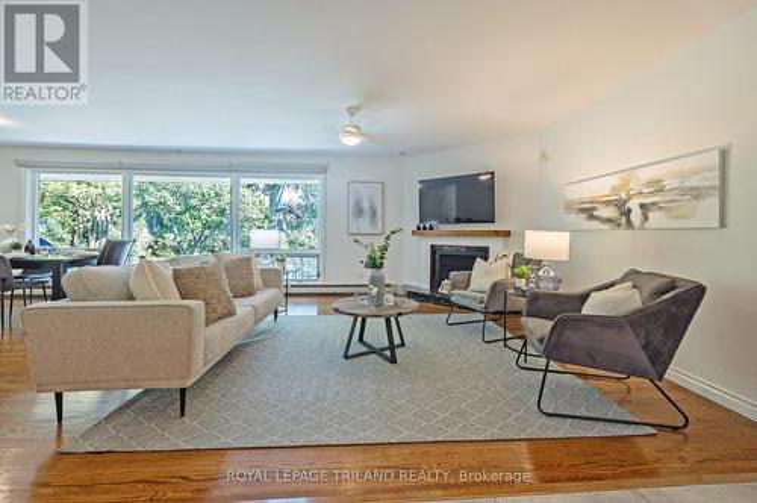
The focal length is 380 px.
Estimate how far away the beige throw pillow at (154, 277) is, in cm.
231.1
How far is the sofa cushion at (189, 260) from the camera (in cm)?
316.0
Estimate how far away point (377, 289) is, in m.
3.254
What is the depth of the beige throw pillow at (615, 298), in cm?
243.4
